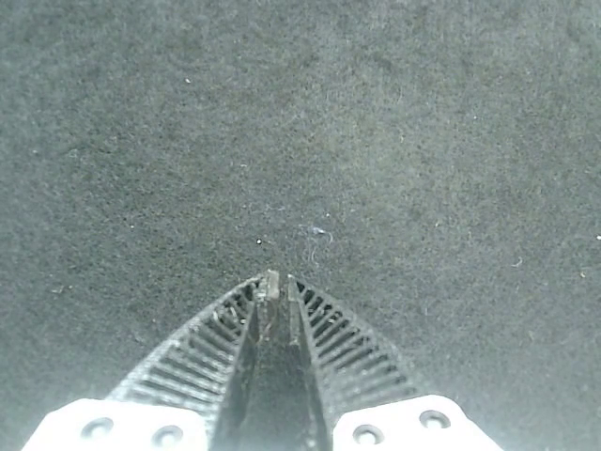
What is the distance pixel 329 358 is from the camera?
93mm

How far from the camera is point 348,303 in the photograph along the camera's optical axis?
0.458 feet

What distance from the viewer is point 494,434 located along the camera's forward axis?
0.130 m

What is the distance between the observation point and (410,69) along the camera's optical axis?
5.87 inches

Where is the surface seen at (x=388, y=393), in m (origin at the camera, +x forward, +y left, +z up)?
(0.084, -0.018, -0.034)

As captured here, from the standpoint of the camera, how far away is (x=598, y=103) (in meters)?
0.142

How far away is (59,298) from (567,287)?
16.7 cm

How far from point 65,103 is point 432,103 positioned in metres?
0.131

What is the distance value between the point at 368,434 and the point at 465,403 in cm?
7.4

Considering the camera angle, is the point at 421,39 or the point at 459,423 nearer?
the point at 459,423

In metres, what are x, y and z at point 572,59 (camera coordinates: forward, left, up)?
(0.145, -0.094, 0.054)

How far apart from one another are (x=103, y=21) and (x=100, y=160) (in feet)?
0.175

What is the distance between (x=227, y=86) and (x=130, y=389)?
0.107 metres

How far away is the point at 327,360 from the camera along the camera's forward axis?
0.092 metres

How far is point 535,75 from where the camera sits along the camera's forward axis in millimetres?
145

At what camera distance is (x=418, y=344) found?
0.136 metres

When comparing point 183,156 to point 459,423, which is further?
point 183,156

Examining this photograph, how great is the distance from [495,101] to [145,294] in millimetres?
135

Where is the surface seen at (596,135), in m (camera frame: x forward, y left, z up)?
(0.141, -0.100, 0.027)

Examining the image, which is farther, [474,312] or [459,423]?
[474,312]

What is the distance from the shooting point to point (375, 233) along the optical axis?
14.3cm
